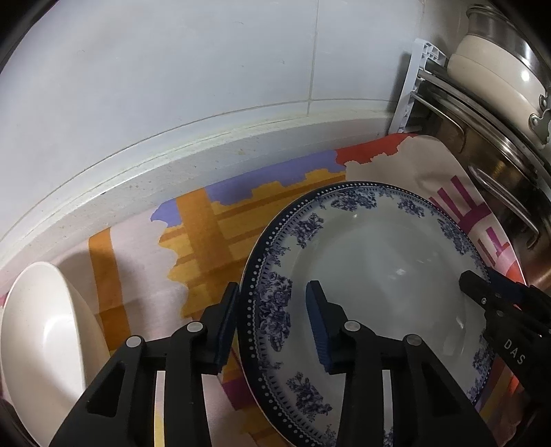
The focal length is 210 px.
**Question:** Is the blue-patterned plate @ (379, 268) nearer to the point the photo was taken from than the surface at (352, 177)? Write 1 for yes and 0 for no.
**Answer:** 1

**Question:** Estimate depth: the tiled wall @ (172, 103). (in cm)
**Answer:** 11.9 cm

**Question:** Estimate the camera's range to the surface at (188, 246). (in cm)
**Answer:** 14.0 cm

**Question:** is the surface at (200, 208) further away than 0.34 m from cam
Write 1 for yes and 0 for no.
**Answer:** 0

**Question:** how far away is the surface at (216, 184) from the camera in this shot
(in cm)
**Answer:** 16.6 cm

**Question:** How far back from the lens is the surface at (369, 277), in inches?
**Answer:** 5.1 in

